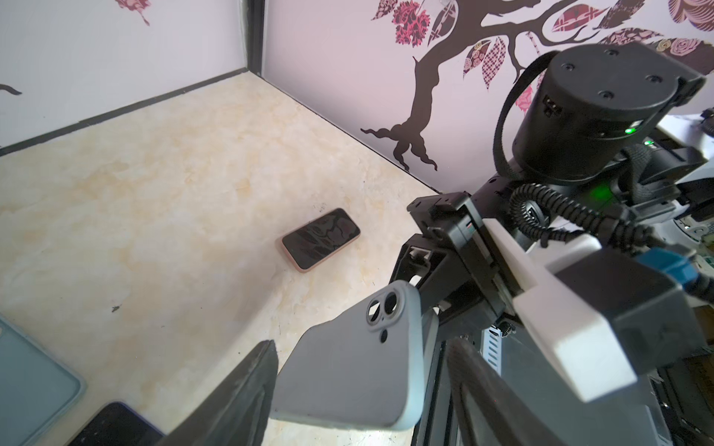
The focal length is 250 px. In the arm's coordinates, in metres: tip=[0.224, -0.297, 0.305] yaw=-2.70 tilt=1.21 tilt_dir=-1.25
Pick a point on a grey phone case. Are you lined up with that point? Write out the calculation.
Grey phone case: pixel (347, 385)
Where the gripper would land if lowered straight down: (315, 395)
Offset right in the picture ≈ 0.014 m
Offset up in the picture ≈ 0.002 m
Picture right, in the arm's axes = (cos(yaw), sin(yaw)) = (cos(-2.70), sin(-2.70)) = (-0.904, -0.427)
Picture up, in the arm's axes = (-sin(yaw), cos(yaw)) = (0.427, -0.904)
Move = offset right × picture right + offset up × picture up = 0.014 × (-0.904, -0.427) + 0.002 × (0.427, -0.904) = (-0.012, -0.008) m
New position = tip + move = (0.224, -0.297) + (-0.012, -0.008) = (0.212, -0.305) m
Length of the move = √((-0.012)² + (-0.008)²) = 0.014 m
Lined up (within 0.02 m)? 0.014 < 0.02, so yes
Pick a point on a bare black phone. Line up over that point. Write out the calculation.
Bare black phone: pixel (112, 425)
Where the gripper would land if lowered straight down: (315, 395)
Offset right in the picture ≈ -0.172 m
Offset up in the picture ≈ -0.005 m
Picture right, in the arm's axes = (cos(yaw), sin(yaw)) = (cos(-2.70), sin(-2.70)) = (-0.904, -0.427)
Picture up, in the arm's axes = (-sin(yaw), cos(yaw)) = (0.427, -0.904)
Move = offset right × picture right + offset up × picture up = -0.172 × (-0.904, -0.427) + (-0.005) × (0.427, -0.904) = (0.153, 0.078) m
New position = tip + move = (0.224, -0.297) + (0.153, 0.078) = (0.377, -0.219) m
Length of the move = √(0.153² + 0.078²) = 0.172 m
Lined up before moving (within 0.02 m)? 0.172 ≥ 0.02, so no
